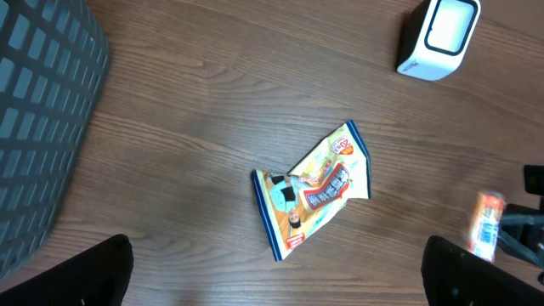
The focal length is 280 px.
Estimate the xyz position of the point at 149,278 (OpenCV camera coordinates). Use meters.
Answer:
(-0.190, 0.191, 0.420)

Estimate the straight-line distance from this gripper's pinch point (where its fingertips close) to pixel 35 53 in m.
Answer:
0.287

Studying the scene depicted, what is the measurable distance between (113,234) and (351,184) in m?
0.368

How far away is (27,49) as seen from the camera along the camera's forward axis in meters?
0.235

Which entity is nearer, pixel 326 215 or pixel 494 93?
pixel 326 215

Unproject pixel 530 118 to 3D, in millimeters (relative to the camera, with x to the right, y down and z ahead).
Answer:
(519, -71, 550)

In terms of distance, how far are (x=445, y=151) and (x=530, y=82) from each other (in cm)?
24.4

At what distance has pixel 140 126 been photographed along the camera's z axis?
0.425 meters

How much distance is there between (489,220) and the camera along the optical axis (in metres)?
0.308

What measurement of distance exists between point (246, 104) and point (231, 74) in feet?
0.183

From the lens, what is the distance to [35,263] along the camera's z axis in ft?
1.294

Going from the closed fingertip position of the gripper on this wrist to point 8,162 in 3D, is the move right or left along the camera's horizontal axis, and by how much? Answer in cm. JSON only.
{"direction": "left", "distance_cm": 24.5}

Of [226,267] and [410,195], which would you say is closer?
[226,267]

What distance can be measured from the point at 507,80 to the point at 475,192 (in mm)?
235

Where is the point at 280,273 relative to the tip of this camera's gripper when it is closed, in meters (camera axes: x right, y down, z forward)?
(0.012, 0.163, 0.360)

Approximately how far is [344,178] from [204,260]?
0.831 feet

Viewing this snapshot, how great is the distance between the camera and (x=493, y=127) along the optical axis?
53.4 cm

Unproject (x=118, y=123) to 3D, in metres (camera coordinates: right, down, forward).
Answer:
(-0.237, -0.046, 0.420)

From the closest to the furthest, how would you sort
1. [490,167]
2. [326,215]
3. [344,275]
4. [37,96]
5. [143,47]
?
[37,96] → [326,215] → [143,47] → [344,275] → [490,167]

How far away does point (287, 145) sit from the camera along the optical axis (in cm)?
46.4

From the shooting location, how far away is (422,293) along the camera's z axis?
0.498 m

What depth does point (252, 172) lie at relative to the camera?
1.485 ft

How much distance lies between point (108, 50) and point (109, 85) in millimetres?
53

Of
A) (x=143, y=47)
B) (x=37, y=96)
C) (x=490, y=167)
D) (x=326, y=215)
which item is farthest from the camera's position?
(x=490, y=167)

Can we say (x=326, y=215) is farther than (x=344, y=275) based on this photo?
No

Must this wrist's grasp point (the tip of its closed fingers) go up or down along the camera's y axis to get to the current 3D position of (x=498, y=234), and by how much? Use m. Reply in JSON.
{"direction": "down", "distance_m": 0.062}

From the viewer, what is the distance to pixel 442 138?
0.514m
